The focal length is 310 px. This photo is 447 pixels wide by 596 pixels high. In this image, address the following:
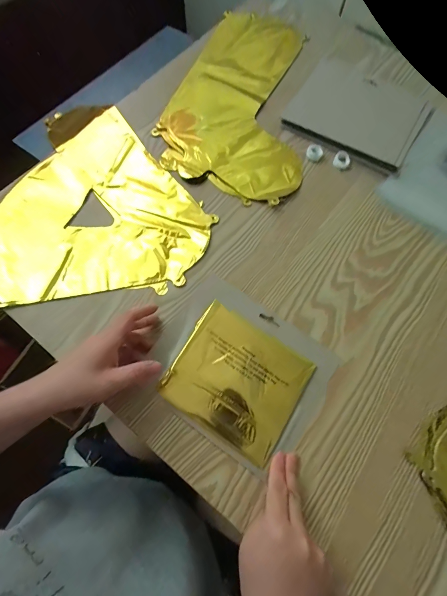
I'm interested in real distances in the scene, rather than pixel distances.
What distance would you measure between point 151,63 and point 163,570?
33.67 inches

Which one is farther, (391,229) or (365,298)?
(391,229)

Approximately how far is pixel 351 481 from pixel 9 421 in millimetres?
335

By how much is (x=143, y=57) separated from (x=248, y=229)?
498mm

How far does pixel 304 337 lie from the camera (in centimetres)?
37.7

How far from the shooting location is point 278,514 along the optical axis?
26.9 cm

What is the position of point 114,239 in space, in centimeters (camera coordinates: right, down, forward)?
(-15.1, -8.2, 42.3)

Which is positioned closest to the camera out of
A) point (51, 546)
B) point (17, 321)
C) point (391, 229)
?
point (51, 546)

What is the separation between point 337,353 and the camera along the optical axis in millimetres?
370

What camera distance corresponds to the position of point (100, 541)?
0.261 metres

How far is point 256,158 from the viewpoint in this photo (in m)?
0.485

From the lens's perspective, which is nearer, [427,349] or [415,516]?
[415,516]

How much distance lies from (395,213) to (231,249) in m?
0.251

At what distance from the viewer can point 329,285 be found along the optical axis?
40.7cm

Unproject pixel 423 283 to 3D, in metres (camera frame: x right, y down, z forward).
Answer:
(0.270, -0.020, 0.413)

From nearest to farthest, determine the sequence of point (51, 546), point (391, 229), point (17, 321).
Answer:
point (51, 546), point (17, 321), point (391, 229)

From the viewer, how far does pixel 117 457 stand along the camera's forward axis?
0.449 metres

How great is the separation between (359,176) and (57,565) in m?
0.563

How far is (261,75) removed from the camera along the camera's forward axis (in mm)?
556

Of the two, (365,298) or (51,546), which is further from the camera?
(365,298)

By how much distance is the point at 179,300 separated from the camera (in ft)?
1.285

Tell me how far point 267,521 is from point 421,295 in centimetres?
33.1

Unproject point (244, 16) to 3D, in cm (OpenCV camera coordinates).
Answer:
(4.1, -55.4, 60.3)
